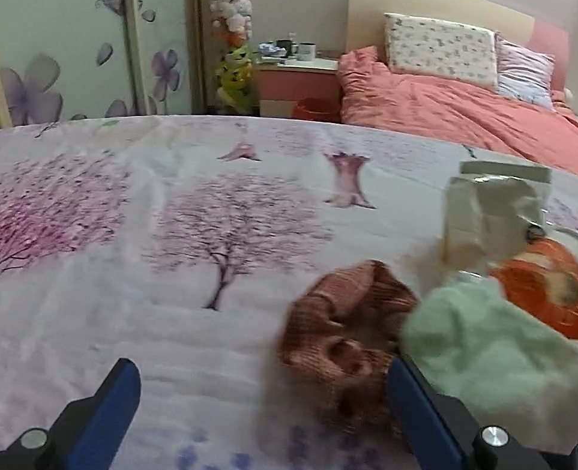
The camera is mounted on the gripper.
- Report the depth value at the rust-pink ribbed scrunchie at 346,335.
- Around 6.2 inches
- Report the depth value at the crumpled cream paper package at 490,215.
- Around 8.8 inches
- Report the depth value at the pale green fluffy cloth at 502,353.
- Around 5.2 inches
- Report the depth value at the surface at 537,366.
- Around 5.0 inches
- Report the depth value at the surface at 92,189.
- Around 11.4 inches
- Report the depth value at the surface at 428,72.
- Around 66.8 inches
